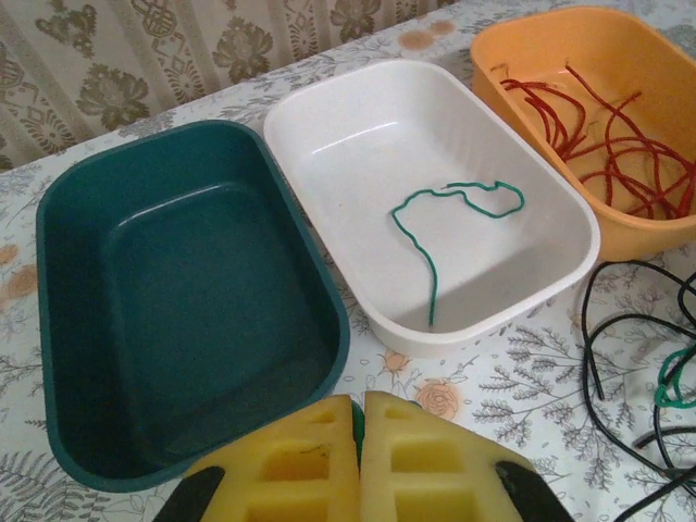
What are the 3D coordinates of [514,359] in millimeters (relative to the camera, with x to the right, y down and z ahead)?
(110, 66, 286)

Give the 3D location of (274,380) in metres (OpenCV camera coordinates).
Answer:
(-0.052, 0.079, 0.283)

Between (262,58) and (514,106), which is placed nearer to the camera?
(514,106)

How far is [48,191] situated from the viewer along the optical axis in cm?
29.7

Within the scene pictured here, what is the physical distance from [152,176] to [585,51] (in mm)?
421

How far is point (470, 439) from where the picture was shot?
0.229 ft

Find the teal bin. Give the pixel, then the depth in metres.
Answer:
(206, 315), 0.311 metres

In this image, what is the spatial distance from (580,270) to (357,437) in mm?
220

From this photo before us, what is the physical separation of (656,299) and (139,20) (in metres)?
0.492

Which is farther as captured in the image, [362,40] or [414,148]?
[362,40]

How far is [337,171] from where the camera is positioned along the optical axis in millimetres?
380

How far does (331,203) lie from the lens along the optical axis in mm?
360

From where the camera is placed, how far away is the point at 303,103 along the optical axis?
13.81 inches

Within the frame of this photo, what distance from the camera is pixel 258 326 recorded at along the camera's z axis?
303mm

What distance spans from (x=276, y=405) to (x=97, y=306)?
0.149 meters

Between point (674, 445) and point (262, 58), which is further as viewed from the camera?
point (262, 58)

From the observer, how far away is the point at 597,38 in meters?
0.402

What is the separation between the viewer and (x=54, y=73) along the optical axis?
1.256 ft
